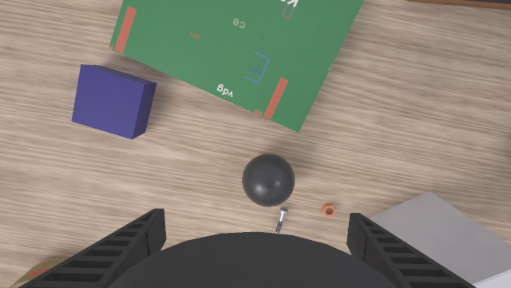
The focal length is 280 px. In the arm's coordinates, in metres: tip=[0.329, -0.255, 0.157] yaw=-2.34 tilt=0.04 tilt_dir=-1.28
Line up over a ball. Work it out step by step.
Ball: at (268, 180)
Where the gripper would land: (255, 174)
Error right in the picture ≈ 0.009 m
Error up in the picture ≈ -0.002 m
Picture right, in the arm's axes = (cos(yaw), sin(yaw)) = (cos(-2.34), sin(-2.34)) = (-0.696, -0.718)
Picture up, in the arm's axes = (-sin(yaw), cos(yaw)) = (0.718, -0.696)
Move = error right × picture right + error up × picture up = 0.009 × (-0.696, -0.718) + (-0.002) × (0.718, -0.696) = (-0.008, -0.005) m
New position = tip + move = (0.329, -0.255) + (-0.008, -0.005) = (0.321, -0.260) m
Distance to move = √((-0.008)² + (-0.005)²) = 0.009 m
Lined up already (within 0.02 m)? 0.009 < 0.02, so yes
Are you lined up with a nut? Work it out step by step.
Nut: at (330, 212)
Where the gripper would land: (255, 174)
Error right in the picture ≈ 0.065 m
Error up in the picture ≈ -0.043 m
Picture right, in the arm's axes = (cos(yaw), sin(yaw)) = (cos(-2.34), sin(-2.34)) = (-0.696, -0.718)
Picture up, in the arm's axes = (-sin(yaw), cos(yaw)) = (0.718, -0.696)
Move = error right × picture right + error up × picture up = 0.065 × (-0.696, -0.718) + (-0.043) × (0.718, -0.696) = (-0.076, -0.017) m
New position = tip + move = (0.329, -0.255) + (-0.076, -0.017) = (0.253, -0.272) m
Distance to move = √((-0.076)² + (-0.017)²) = 0.078 m
Lined up (within 0.02 m)? 0.078 ≥ 0.02, so no
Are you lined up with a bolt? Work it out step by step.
Bolt: at (281, 218)
Where the gripper would land: (255, 174)
Error right in the picture ≈ 0.023 m
Error up in the picture ≈ -0.048 m
Picture right, in the arm's axes = (cos(yaw), sin(yaw)) = (cos(-2.34), sin(-2.34)) = (-0.696, -0.718)
Picture up, in the arm's axes = (-sin(yaw), cos(yaw)) = (0.718, -0.696)
Move = error right × picture right + error up × picture up = 0.023 × (-0.696, -0.718) + (-0.048) × (0.718, -0.696) = (-0.050, 0.017) m
New position = tip + move = (0.329, -0.255) + (-0.050, 0.017) = (0.279, -0.238) m
Distance to move = √((-0.050)² + 0.017²) = 0.053 m
Lined up (within 0.02 m)? 0.053 ≥ 0.02, so no
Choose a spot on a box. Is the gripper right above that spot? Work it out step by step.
Box: at (450, 240)
Where the gripper would land: (255, 174)
Error right in the picture ≈ 0.127 m
Error up in the picture ≈ -0.034 m
Picture right, in the arm's axes = (cos(yaw), sin(yaw)) = (cos(-2.34), sin(-2.34)) = (-0.696, -0.718)
Picture up, in the arm's axes = (-sin(yaw), cos(yaw)) = (0.718, -0.696)
Move = error right × picture right + error up × picture up = 0.127 × (-0.696, -0.718) + (-0.034) × (0.718, -0.696) = (-0.113, -0.068) m
New position = tip + move = (0.329, -0.255) + (-0.113, -0.068) = (0.216, -0.323) m
Distance to move = √((-0.113)² + (-0.068)²) = 0.132 m
Lined up (within 0.02 m)? 0.132 ≥ 0.02, so no
